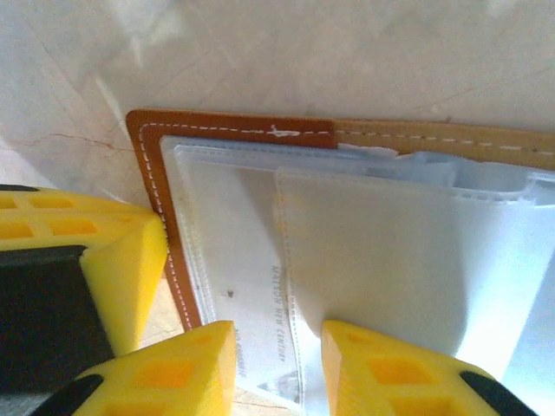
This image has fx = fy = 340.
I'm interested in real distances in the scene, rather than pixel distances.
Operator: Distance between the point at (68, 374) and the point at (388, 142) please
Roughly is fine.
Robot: 9 centimeters
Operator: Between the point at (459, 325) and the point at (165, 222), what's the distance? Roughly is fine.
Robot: 9 centimeters
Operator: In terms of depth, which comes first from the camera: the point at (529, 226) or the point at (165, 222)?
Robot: the point at (529, 226)
